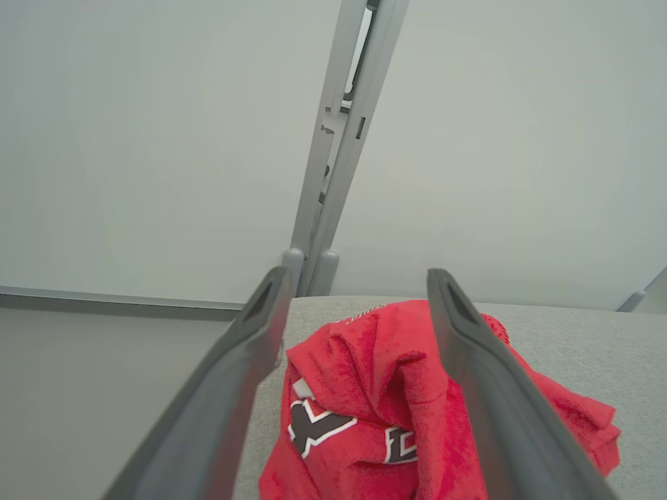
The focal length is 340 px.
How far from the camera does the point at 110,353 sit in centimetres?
69.6

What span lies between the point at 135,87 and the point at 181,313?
0.431 meters

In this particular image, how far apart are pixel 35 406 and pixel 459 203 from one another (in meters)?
0.849

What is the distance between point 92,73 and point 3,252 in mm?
378

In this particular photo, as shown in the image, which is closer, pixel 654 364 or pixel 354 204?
pixel 654 364

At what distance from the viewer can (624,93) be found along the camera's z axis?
1.788 ft

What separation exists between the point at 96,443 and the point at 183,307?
278 mm

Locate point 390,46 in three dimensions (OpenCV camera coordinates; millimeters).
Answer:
(81, -286, 492)

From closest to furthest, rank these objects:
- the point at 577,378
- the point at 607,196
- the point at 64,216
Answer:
the point at 577,378, the point at 64,216, the point at 607,196

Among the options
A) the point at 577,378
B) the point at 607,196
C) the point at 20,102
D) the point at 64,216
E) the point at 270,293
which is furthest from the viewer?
the point at 607,196

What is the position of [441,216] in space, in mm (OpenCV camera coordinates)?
(211, -67, 667)

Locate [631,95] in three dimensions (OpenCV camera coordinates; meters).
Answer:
(0.495, -0.259, 0.547)

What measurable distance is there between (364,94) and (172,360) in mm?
616

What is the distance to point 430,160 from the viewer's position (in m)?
0.603

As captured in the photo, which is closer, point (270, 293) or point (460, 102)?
point (270, 293)

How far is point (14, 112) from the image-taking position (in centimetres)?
49.2

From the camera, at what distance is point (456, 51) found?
20.02 inches

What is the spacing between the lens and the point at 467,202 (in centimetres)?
65.3

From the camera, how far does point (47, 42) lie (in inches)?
17.82

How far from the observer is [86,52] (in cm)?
46.5

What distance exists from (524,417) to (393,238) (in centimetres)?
63.5

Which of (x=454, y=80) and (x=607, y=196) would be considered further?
(x=607, y=196)

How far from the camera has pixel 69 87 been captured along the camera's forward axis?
0.485 m
